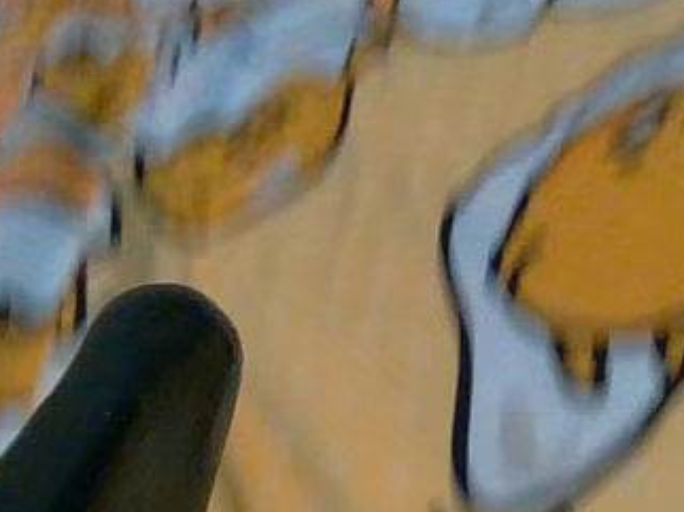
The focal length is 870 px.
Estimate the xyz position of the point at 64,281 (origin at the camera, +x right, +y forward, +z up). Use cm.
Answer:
(-12.4, 40.3, -1.2)

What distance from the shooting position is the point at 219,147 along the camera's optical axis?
1.579 ft

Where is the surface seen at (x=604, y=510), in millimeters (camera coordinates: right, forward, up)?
(77, 244, -75)

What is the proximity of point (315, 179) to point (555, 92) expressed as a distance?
0.407ft

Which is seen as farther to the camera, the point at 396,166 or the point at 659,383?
the point at 396,166

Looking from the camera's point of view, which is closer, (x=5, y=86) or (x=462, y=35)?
(x=462, y=35)

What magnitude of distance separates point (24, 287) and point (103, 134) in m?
0.15

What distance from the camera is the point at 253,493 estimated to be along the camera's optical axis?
0.29 metres

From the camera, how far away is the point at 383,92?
474 mm

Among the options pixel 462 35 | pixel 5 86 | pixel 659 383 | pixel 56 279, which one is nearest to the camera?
pixel 659 383

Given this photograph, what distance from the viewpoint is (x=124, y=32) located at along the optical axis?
26.33 inches

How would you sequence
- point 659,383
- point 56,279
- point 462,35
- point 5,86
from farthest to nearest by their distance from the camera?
point 5,86 > point 462,35 > point 56,279 > point 659,383

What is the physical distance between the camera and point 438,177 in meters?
0.40

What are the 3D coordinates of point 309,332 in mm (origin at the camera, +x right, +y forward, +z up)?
(-13, 344, -31)

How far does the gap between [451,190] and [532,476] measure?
158 mm

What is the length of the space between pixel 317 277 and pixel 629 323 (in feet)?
0.45

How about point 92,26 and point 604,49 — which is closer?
point 604,49

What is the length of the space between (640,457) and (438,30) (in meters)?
0.32

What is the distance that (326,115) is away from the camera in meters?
0.47

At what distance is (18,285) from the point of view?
41.8 cm

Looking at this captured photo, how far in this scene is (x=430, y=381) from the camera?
30.2cm

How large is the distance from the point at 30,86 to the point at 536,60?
37.3 centimetres

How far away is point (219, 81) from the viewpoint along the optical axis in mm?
544
